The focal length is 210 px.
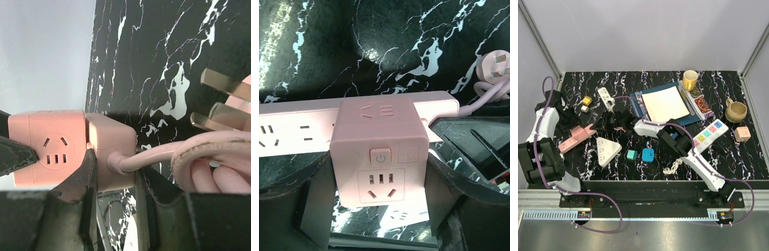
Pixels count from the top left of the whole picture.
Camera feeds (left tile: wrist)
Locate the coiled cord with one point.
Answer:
(224, 157)

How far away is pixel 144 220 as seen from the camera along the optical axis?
76mm

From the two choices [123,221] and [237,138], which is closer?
[237,138]

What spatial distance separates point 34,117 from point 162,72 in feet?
0.35

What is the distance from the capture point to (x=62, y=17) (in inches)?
13.83

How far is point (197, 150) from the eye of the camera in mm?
71

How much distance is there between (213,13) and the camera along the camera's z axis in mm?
113

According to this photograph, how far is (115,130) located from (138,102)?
0.261ft

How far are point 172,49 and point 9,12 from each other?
0.31 meters

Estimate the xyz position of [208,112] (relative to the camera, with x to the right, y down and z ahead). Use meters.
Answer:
(0.049, -0.008, 0.121)

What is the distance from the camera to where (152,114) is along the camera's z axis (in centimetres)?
18.0

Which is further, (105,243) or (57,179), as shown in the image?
(105,243)

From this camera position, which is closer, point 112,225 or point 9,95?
point 112,225

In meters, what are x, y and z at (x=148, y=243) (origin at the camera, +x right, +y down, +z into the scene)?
(0.008, 0.041, 0.070)

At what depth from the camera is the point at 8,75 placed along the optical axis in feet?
1.28

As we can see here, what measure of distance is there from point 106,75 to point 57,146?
0.499 ft

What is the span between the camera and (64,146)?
0.529ft

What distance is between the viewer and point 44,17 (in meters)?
0.34
